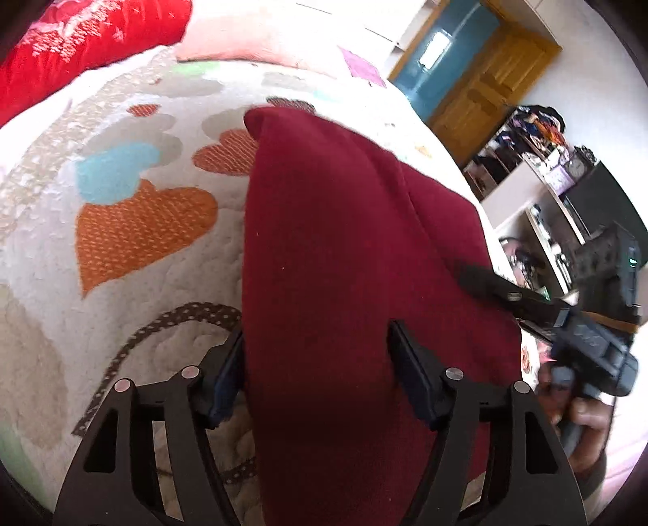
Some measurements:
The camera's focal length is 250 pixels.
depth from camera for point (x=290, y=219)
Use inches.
About 4.2 inches from the camera.
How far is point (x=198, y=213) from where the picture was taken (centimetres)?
I'd estimate 16.1 centimetres.
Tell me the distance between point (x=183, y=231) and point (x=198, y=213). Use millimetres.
It comes to 19 millimetres.
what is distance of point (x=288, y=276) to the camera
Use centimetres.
I'd estimate 9.8 centimetres.
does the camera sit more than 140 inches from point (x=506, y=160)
No.
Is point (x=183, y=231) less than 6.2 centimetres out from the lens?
No.
